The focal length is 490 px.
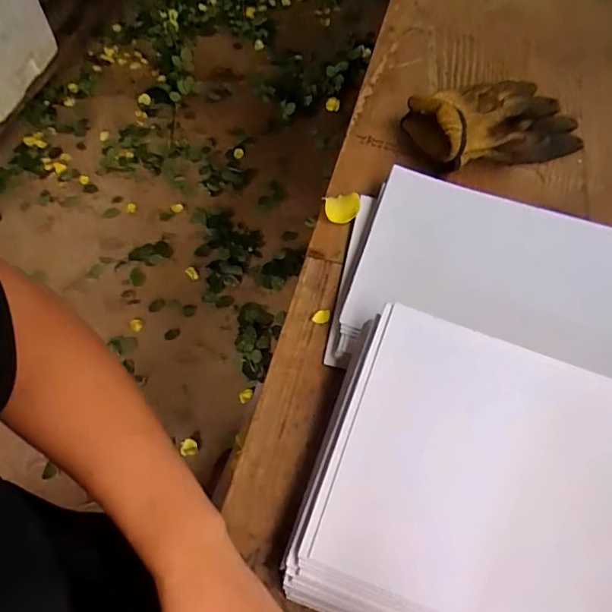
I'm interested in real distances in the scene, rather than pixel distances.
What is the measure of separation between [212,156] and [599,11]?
129.0 centimetres

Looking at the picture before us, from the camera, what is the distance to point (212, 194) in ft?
5.78

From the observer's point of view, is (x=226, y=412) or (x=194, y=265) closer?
(x=226, y=412)

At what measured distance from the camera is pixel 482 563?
0.44m

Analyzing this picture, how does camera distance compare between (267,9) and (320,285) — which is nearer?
(320,285)

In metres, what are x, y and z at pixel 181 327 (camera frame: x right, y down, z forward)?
(-0.369, 0.064, 1.456)

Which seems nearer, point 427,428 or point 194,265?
point 427,428

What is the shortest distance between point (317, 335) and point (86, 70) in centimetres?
229.2

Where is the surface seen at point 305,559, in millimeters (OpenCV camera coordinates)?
(0, 177, 343)

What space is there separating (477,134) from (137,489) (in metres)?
0.47

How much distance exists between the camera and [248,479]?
1.325ft

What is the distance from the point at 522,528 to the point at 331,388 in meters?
0.21

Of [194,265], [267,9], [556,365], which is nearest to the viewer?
[556,365]

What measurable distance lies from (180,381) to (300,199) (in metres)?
0.75

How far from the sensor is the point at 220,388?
4.519ft

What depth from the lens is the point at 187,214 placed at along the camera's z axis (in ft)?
5.38

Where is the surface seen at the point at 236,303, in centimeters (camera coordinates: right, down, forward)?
(-20.9, -0.8, 147.8)

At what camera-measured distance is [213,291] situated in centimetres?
151.4

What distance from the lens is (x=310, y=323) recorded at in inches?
18.72

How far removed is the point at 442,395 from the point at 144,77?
88.03 inches

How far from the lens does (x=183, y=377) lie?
138.5cm

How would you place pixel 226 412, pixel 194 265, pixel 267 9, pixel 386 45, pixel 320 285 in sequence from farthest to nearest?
pixel 267 9
pixel 194 265
pixel 226 412
pixel 386 45
pixel 320 285

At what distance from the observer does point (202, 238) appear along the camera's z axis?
1603 millimetres
